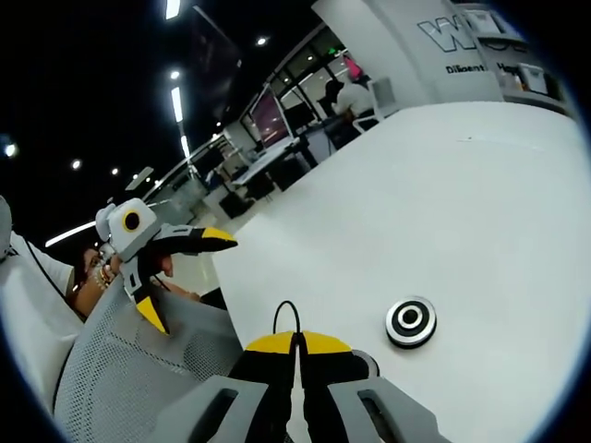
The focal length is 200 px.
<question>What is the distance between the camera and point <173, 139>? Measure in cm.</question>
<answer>340 cm.</answer>
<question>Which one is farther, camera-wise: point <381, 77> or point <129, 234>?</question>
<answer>Point <381, 77>.</answer>
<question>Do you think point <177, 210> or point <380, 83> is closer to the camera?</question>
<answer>Point <380, 83>.</answer>
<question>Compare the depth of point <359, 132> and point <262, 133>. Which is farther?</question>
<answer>Point <359, 132>.</answer>
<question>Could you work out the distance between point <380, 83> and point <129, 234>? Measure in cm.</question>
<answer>200 cm.</answer>
